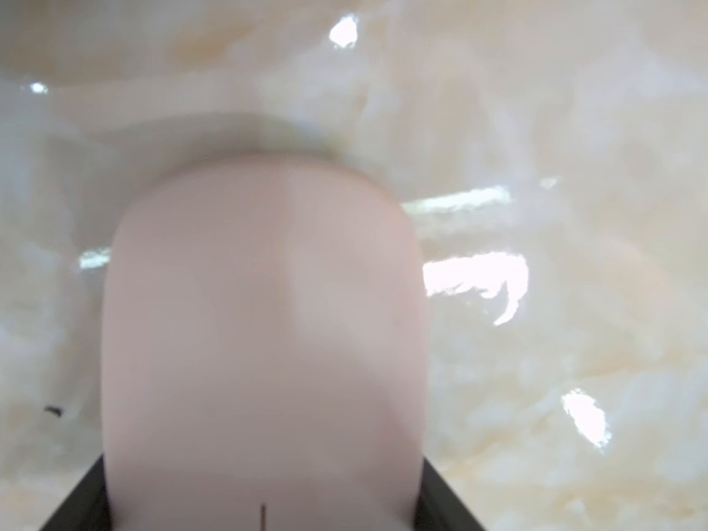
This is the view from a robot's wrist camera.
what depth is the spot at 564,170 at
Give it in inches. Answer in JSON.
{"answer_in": 3.7}
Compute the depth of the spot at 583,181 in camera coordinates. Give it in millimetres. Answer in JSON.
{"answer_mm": 95}
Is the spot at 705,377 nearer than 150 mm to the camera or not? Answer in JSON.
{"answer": true}
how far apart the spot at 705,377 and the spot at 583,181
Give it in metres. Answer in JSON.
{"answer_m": 0.059}
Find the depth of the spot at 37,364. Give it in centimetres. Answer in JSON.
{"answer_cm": 8.0}
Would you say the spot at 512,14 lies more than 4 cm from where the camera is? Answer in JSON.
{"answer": true}
